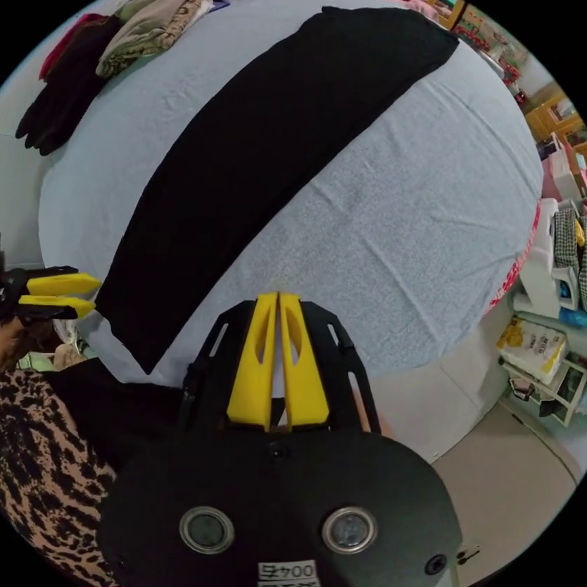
[INFO] distance camera to pixel (x=109, y=336): 248 millimeters.
[INFO] Euclidean distance pixel (x=340, y=140) to pixel (x=236, y=388): 256 millimeters.
[INFO] pixel (x=457, y=271) distance from lens: 196 millimeters.
[INFO] farther from camera (pixel (x=236, y=388) vs pixel (x=445, y=196)): Pixel (x=445, y=196).
